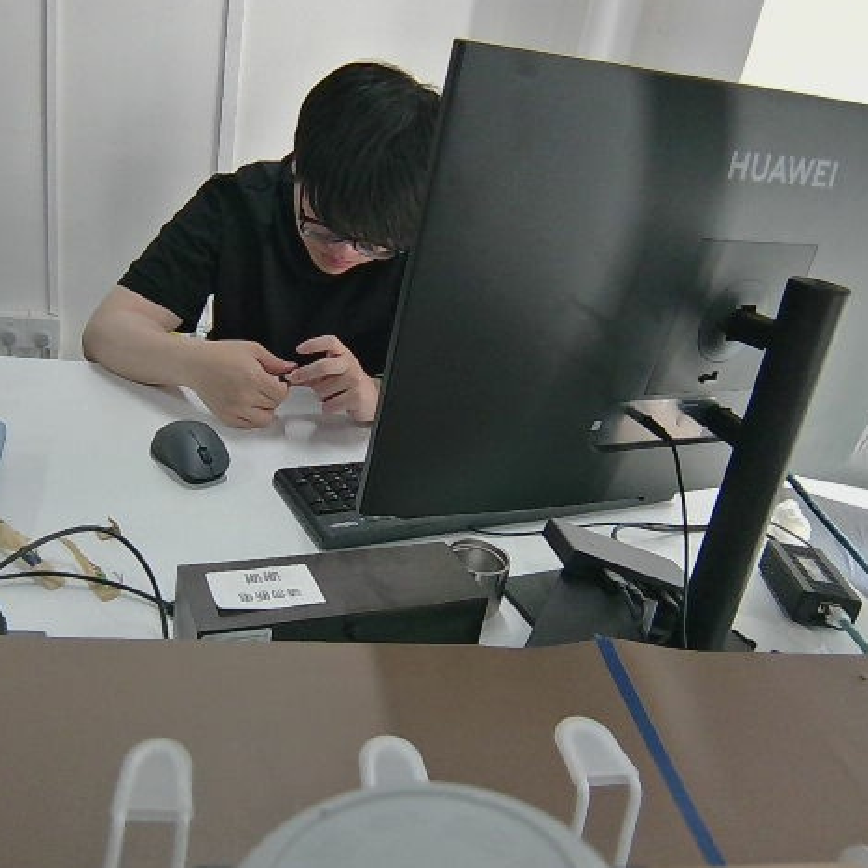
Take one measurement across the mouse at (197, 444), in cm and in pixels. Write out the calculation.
Actual size: about 6.8 cm
Edges: (173, 474), (212, 427)
Size in pixels = sqrt((212 - 173)^2 + (474 - 427)^2) = 61 px
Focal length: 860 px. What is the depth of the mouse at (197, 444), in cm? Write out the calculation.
Distance = focal length * actual size / size in pixels = 860 * 6.8 / 61 = 95.9 cm
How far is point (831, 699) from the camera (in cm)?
54.7
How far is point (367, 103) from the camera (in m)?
1.010
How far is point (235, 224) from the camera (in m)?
1.237
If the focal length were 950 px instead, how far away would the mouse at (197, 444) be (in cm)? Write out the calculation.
Distance = focal length * actual size / size in pixels = 950 * 6.8 / 61 = 105.9 cm
